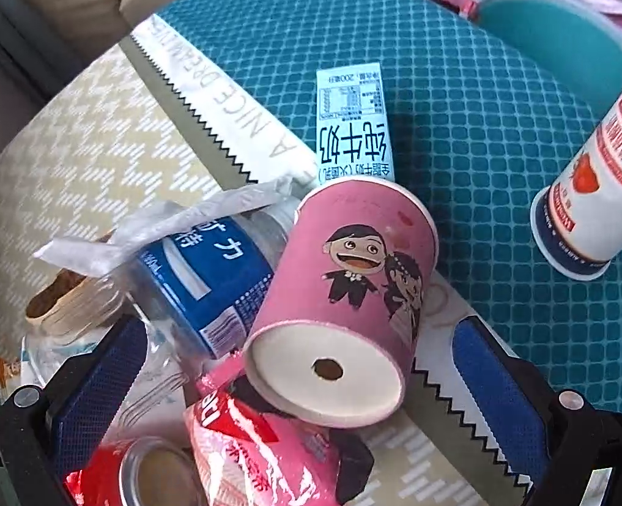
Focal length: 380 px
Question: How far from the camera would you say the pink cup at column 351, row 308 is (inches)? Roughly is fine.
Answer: Around 4 in

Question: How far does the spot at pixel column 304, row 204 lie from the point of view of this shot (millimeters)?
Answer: Around 163 mm

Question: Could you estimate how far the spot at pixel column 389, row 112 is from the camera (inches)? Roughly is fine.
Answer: Around 9 in

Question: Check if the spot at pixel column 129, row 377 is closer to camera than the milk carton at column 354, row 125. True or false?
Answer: True

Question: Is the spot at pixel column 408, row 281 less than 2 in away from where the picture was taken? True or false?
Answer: False

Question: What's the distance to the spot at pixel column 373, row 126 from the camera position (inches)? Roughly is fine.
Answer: Around 7 in

